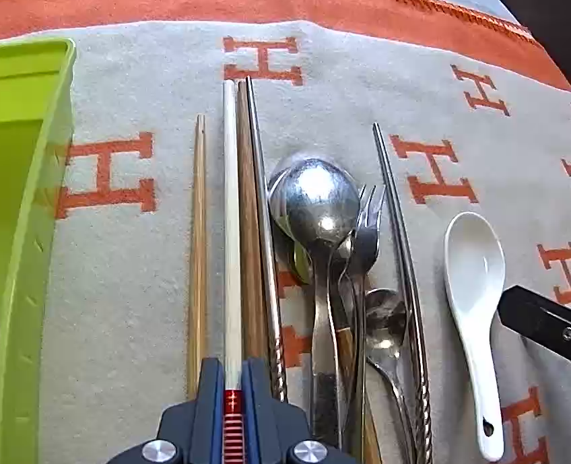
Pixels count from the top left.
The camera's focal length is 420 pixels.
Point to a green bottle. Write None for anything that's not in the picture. None
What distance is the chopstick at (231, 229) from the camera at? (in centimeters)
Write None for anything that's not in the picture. 16.9 centimetres
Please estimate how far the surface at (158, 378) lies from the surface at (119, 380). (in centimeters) 1.5 centimetres
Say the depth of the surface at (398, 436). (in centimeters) 14.9 centimetres
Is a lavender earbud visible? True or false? False
